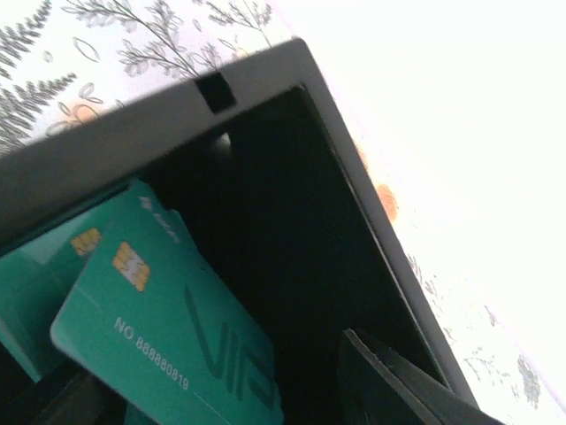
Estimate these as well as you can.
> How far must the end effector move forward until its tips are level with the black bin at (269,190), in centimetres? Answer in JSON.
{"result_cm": 3.1}
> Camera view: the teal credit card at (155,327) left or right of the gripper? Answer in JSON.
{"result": "left"}
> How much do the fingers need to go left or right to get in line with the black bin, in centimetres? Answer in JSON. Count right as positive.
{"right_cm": 0.8}
